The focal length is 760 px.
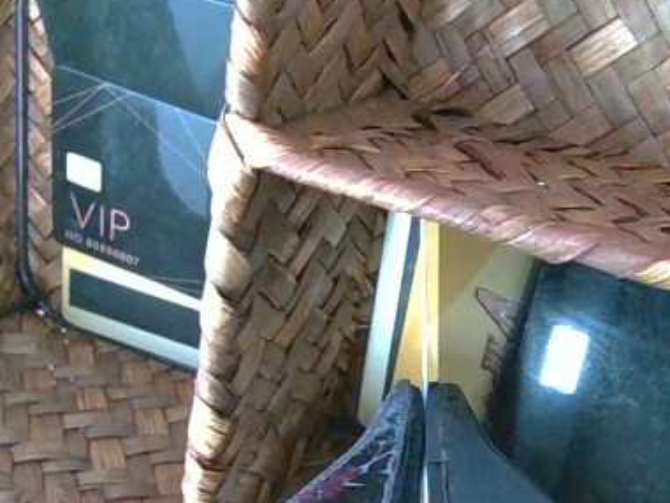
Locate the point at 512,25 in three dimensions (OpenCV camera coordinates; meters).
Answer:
(0.041, -0.052, 0.172)

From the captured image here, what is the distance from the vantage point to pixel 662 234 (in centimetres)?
11.5

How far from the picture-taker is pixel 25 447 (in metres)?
0.197

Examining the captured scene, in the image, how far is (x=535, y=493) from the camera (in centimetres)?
8.6

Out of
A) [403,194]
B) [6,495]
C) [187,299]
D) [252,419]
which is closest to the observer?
[403,194]

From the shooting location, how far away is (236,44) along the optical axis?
11.4 centimetres

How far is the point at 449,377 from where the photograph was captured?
19.7 cm

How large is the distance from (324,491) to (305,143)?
56 mm

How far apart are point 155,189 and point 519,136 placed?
3.93 inches

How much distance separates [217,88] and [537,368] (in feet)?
0.345

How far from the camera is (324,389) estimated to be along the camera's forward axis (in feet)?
0.661

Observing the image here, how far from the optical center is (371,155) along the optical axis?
12.9 centimetres

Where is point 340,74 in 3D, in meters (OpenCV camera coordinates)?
(0.002, -0.033, 0.145)

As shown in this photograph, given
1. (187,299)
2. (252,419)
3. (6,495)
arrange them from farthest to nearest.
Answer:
(187,299) → (6,495) → (252,419)

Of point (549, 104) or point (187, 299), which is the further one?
point (187, 299)

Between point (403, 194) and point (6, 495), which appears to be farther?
point (6, 495)

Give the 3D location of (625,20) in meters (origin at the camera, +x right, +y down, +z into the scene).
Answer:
(0.064, -0.051, 0.162)

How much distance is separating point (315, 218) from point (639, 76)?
3.11 inches

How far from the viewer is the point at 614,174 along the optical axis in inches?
6.06

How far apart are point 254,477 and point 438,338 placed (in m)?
0.057

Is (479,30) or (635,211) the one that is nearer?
(635,211)

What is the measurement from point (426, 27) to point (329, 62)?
51 millimetres

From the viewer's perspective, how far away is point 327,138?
0.427 feet
